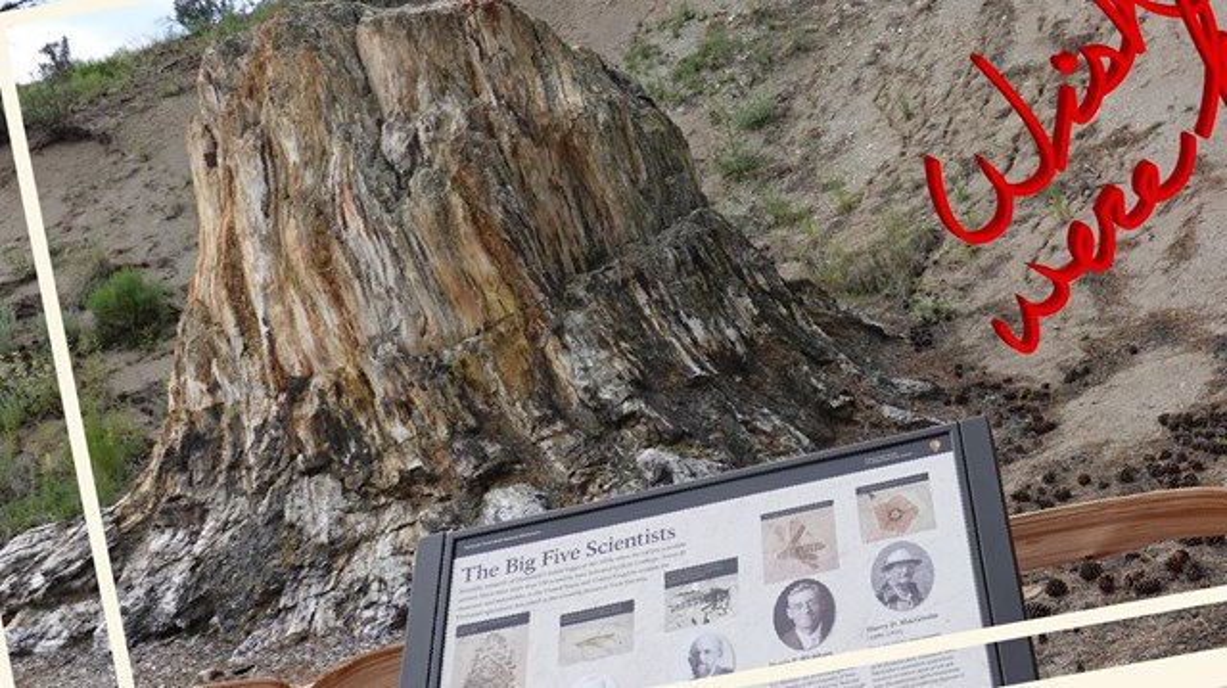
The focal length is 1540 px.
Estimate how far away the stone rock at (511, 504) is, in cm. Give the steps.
Endpoints: (480, 513), (548, 499)
Real size: about 24.6 cm
Size in pixels = sqrt((548 - 480)^2 + (513 - 499)^2) = 69 px
Depth = focal length * real size / size in pixels = 1540 * 24.6 / 69 = 549.0 cm
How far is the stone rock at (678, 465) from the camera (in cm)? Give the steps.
Endpoints: (642, 477), (721, 464)
Real size: about 28.4 cm
Size in pixels = sqrt((721 - 642)^2 + (477 - 464)^2) = 80 px
Depth = focal length * real size / size in pixels = 1540 * 28.4 / 80 = 546.7 cm
